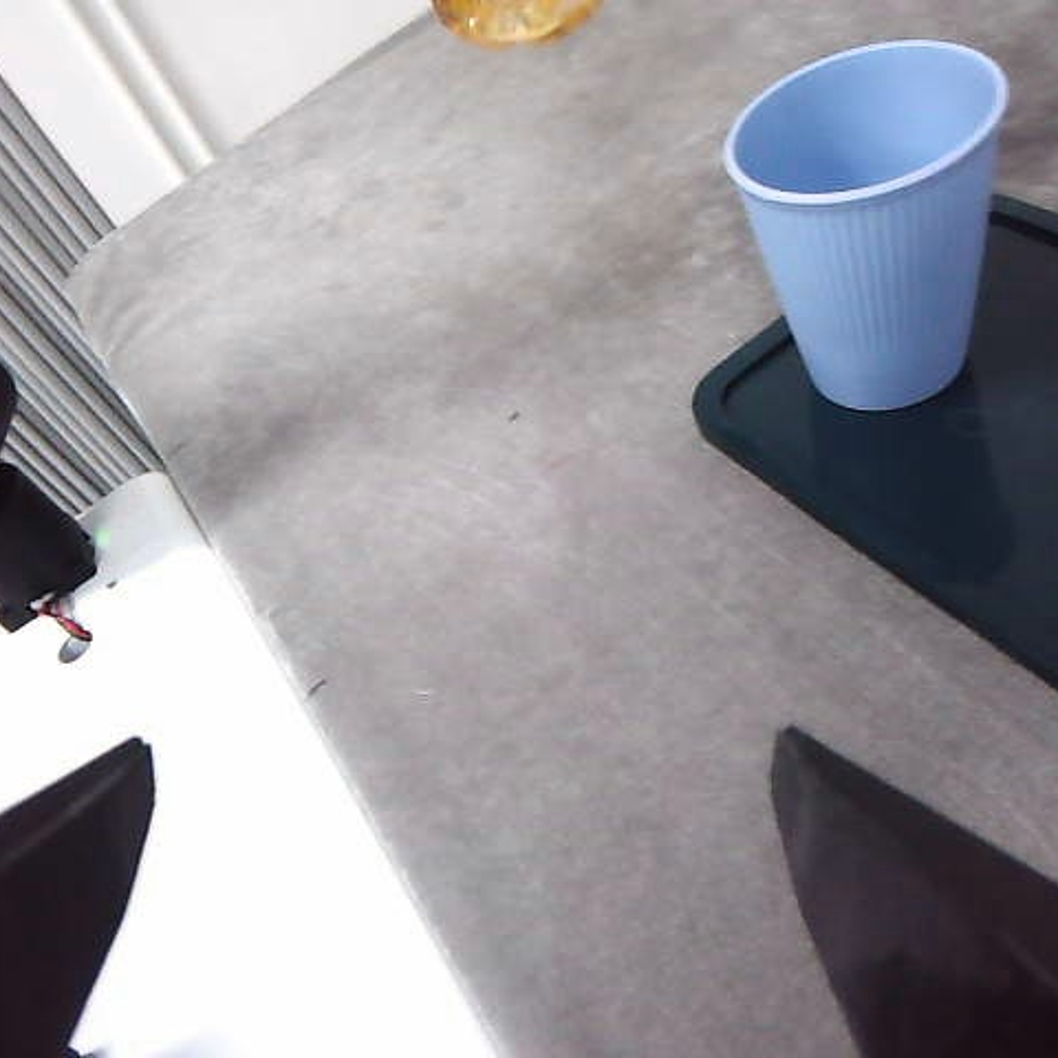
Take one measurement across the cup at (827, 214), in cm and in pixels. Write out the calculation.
Real span ≈ 7.7 cm
Endpoints: (743, 201), (983, 238)
Span in the image = sqrt((983 - 743)^2 + (238 - 201)^2) = 243 px
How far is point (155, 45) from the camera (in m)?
1.217
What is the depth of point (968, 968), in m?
0.083
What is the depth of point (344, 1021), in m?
0.315
